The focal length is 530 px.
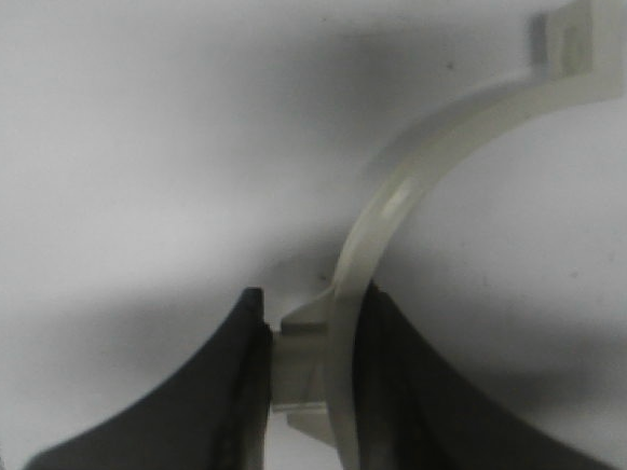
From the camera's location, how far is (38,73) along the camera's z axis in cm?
12.9

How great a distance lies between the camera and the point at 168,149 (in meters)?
0.133

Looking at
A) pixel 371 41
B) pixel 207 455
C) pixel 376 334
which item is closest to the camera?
pixel 207 455

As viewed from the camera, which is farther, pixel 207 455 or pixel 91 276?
pixel 91 276

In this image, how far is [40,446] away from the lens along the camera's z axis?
14.8 cm

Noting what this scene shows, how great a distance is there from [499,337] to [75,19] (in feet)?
0.443

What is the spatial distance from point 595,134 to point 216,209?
0.098 m

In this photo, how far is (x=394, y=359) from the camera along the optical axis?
9.4cm

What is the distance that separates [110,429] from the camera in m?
0.069

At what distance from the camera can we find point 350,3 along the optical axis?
12.7cm

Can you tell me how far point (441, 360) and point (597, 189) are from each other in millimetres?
74

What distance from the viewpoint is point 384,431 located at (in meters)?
0.098

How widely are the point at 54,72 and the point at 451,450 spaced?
122mm

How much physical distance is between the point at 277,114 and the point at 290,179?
0.017 m

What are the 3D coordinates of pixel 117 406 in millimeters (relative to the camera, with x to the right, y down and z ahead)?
(-53, 46, 147)

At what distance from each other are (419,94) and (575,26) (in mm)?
37

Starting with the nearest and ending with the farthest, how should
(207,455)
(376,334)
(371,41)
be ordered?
(207,455), (376,334), (371,41)

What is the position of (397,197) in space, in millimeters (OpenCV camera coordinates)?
(20, -9, 125)

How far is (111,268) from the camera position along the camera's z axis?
0.139m

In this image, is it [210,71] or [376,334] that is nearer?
[376,334]

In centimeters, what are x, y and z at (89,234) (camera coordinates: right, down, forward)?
(-5.8, 0.0, 13.7)

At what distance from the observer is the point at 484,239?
139 mm

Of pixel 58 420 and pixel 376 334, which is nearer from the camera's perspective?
pixel 376 334
